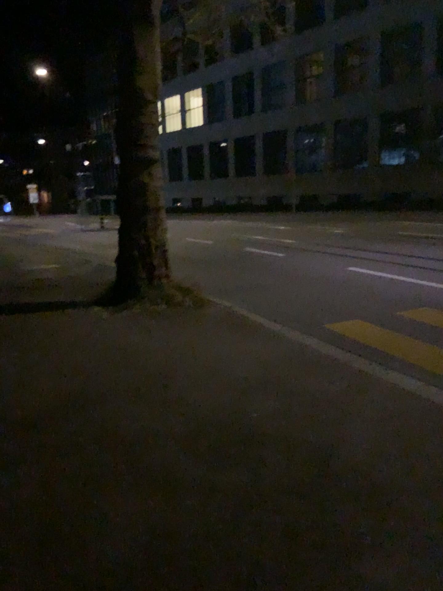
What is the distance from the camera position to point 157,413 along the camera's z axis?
11.7 feet

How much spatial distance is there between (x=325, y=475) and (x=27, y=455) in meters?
1.77

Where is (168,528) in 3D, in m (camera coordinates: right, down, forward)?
(-0.24, 1.12, 2.31)

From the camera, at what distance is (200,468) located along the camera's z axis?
2824mm

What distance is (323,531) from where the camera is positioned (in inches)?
90.1

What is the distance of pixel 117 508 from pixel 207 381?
1811 mm

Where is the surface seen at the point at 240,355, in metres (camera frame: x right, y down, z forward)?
(0.19, 0.65, 4.84)

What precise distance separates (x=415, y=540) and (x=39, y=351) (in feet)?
12.7

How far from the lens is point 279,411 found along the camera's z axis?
142 inches

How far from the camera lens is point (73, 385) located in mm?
4090

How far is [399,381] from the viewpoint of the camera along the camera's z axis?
420cm

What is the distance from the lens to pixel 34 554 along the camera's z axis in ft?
7.03

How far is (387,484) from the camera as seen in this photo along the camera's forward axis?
265 cm

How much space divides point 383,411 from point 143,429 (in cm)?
173

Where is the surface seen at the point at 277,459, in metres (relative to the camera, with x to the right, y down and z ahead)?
(0.33, 1.01, 2.93)

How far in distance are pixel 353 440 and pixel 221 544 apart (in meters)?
1.28

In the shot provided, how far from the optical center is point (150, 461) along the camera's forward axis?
289 centimetres
